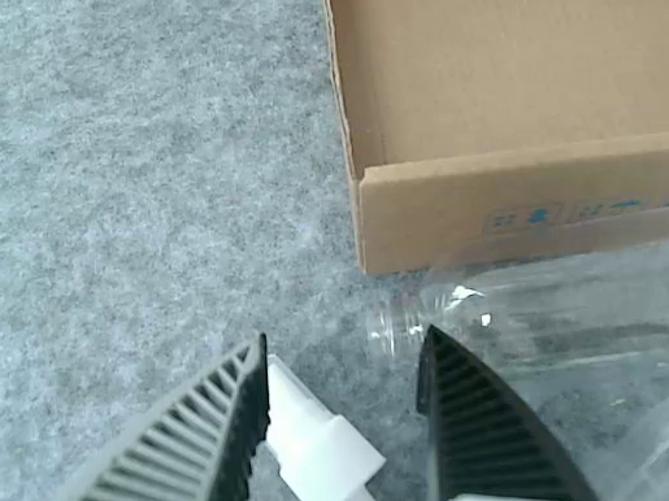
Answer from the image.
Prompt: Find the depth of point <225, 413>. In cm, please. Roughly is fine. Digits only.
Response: 10

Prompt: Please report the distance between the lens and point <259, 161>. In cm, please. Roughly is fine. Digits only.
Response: 22

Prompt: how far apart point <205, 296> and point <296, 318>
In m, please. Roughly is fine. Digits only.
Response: 0.03

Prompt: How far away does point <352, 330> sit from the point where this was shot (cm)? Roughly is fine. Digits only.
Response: 19

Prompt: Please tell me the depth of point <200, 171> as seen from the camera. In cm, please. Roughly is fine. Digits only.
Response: 22

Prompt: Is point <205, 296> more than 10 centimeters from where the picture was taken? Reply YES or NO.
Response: YES.

